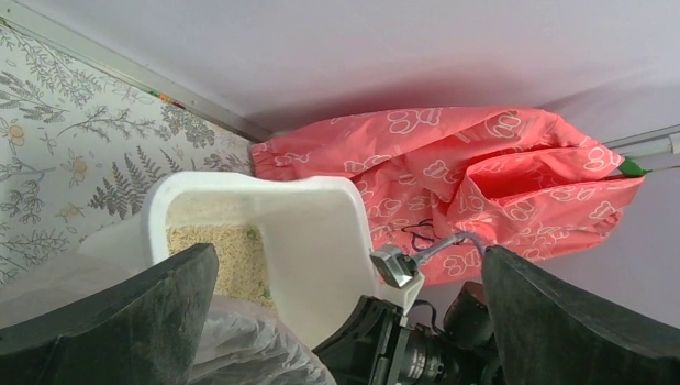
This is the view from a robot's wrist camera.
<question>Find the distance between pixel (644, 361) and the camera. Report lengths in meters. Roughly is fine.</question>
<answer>Roughly 0.07m from the viewpoint.</answer>
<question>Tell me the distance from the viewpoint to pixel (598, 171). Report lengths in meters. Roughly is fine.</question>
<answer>0.60m from the camera.</answer>
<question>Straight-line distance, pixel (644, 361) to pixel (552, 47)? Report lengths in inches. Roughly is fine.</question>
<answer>approx 23in</answer>
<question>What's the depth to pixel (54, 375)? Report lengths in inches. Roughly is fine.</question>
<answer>About 3in from the camera.</answer>
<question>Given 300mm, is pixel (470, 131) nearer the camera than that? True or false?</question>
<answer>False</answer>
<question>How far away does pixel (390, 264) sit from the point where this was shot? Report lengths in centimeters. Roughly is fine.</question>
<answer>I'd estimate 48cm.</answer>
